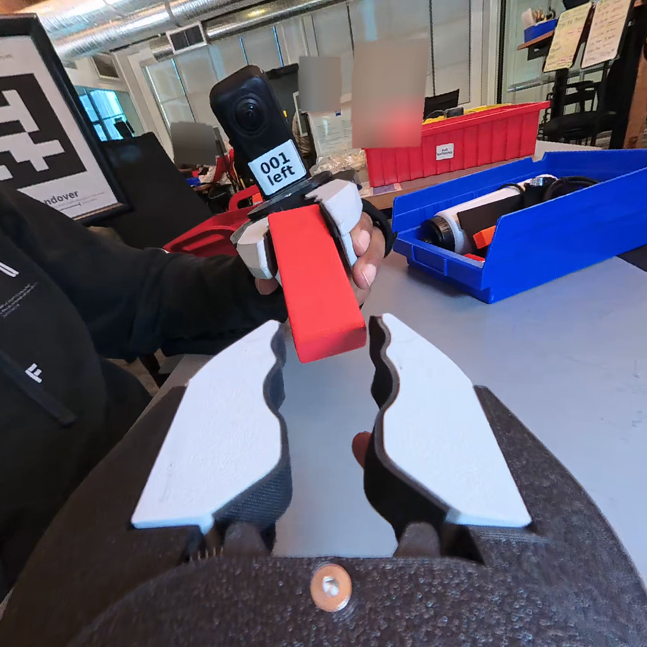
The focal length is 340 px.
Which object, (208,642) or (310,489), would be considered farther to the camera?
(310,489)

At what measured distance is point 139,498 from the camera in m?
0.064

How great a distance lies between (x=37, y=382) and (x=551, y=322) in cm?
48.2

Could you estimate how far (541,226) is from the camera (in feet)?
1.171

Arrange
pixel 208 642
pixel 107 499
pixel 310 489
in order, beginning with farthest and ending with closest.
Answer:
1. pixel 310 489
2. pixel 107 499
3. pixel 208 642

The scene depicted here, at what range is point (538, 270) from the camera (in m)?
0.391

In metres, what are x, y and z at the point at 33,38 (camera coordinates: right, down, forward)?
(-0.470, -0.459, 0.601)

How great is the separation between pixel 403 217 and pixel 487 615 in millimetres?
531

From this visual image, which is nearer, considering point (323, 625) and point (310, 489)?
point (323, 625)

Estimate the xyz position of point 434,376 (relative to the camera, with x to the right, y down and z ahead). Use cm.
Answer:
(3.1, 1.5, 9.5)

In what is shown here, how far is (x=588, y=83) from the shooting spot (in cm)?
300.0

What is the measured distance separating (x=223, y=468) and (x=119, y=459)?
0.023m

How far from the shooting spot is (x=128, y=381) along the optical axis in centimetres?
38.9

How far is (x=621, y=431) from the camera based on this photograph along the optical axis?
0.725ft

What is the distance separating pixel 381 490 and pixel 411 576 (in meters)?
0.022

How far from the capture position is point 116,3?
14.544ft

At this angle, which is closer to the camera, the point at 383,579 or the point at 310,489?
the point at 383,579

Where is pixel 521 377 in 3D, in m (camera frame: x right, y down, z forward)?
(0.167, 0.046, 0.285)

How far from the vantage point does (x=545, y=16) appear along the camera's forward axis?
311.8cm

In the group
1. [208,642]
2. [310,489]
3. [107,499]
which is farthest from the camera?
[310,489]

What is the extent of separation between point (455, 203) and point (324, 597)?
58.2 centimetres

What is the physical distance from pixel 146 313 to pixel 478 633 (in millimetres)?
462

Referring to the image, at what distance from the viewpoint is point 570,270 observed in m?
0.411
